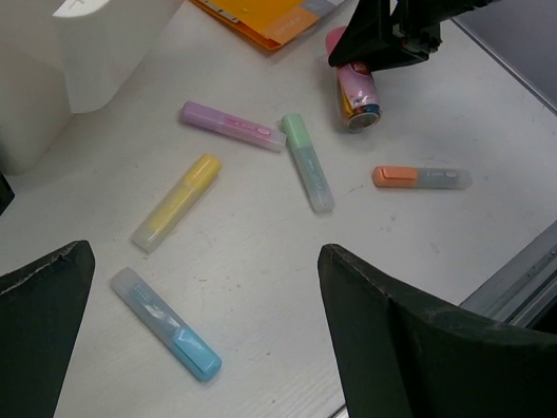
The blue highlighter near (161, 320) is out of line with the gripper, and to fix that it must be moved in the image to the right.
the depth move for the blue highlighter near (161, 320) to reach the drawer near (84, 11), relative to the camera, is closer
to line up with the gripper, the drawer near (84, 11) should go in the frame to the right.
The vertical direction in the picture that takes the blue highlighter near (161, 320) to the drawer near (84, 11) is up.
